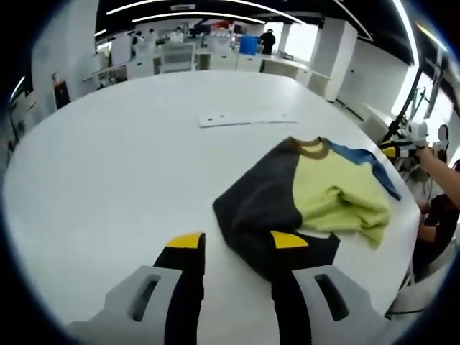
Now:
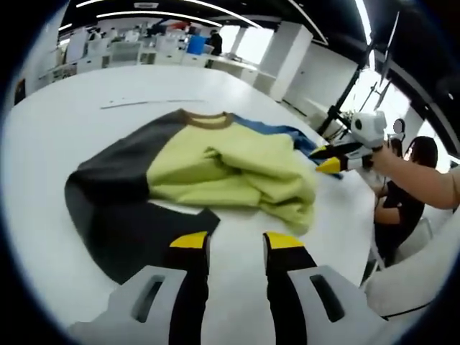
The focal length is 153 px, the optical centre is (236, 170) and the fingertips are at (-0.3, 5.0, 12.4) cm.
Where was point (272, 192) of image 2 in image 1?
[368, 220]
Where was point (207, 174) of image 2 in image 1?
[331, 207]
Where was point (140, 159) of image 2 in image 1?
[284, 196]
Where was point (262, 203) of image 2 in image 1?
[360, 226]
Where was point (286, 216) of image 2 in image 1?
[371, 236]
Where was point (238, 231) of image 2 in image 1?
[348, 248]
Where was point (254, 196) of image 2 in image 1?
[357, 222]
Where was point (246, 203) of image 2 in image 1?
[353, 228]
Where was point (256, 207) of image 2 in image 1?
[355, 229]
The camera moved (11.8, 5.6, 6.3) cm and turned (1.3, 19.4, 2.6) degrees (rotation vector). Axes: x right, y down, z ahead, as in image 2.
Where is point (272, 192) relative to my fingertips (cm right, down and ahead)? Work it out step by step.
Same point in image 1: (368, 220)
Lens distortion: too large to triangulate
Depth ~ 17.7 cm
Right of the camera ~ 4.4 cm
Down from the camera ~ 2.7 cm
Offset = (right, down, depth) - fingertips = (4.4, 2.7, 17.7) - (-0.3, 5.0, 12.4) = (4.7, -2.3, 5.3) cm
Between the fingers? no
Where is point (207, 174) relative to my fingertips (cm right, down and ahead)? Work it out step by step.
Same point in image 1: (331, 207)
Lens distortion: too large to triangulate
Depth ~ 18.3 cm
Right of the camera = (x - centre x) * depth / focal length = (207 - 236) * 18.3 / 153 = -3.5 cm
Down from the camera = (y - centre y) * depth / focal length = (174 - 170) * 18.3 / 153 = 0.5 cm
Offset = (right, down, depth) - fingertips = (-3.5, 0.5, 18.3) - (-0.3, 5.0, 12.4) = (-3.2, -4.5, 5.9) cm
Between the fingers? no
